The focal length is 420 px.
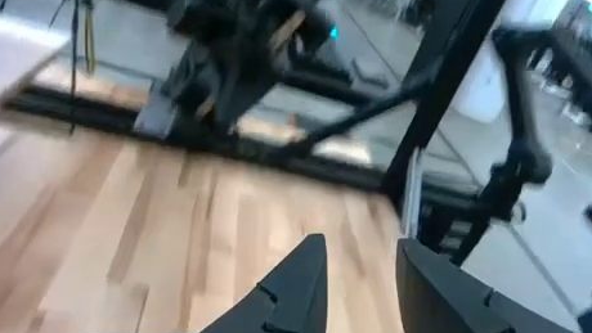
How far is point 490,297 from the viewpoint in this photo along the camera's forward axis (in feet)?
0.23

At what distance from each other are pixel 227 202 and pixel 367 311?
0.26 m

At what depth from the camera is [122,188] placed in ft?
1.92

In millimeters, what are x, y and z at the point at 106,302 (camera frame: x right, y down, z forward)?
(-192, 139, 431)

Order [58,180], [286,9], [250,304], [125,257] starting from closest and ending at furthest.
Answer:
1. [250,304]
2. [286,9]
3. [125,257]
4. [58,180]

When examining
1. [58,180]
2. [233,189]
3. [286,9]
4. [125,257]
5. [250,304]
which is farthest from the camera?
[233,189]

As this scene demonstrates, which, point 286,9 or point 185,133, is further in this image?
point 185,133

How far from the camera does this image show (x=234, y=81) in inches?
16.10

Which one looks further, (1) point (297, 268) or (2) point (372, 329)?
(2) point (372, 329)

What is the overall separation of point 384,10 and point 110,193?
415.5 cm

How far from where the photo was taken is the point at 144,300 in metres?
0.45

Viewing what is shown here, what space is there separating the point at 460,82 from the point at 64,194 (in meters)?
0.58

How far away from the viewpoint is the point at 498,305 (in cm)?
6.6

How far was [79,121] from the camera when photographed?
661 millimetres

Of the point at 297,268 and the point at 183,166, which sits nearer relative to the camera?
the point at 297,268

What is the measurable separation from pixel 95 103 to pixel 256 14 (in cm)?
41.7

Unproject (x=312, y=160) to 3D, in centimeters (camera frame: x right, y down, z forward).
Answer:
(3.1, -1.1, 77.2)

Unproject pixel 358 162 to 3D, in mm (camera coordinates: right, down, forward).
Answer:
(122, -7, 805)

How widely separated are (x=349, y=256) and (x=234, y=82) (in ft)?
1.08

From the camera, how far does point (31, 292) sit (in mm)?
416

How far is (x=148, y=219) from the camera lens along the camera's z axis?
1.803 ft

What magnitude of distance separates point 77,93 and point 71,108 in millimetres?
56

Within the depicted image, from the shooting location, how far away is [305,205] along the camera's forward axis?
2.275 ft
